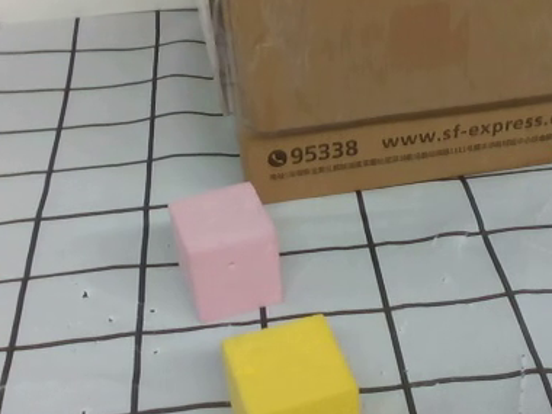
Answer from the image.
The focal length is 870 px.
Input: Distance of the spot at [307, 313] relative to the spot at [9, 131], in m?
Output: 0.212 m
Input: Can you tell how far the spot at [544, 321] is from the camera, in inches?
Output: 12.9 in
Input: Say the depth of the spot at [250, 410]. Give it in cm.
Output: 25.9 cm
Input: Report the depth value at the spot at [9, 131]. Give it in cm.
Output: 46.7 cm
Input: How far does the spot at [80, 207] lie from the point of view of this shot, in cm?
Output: 40.8 cm
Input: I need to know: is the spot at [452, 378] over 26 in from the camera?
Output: no
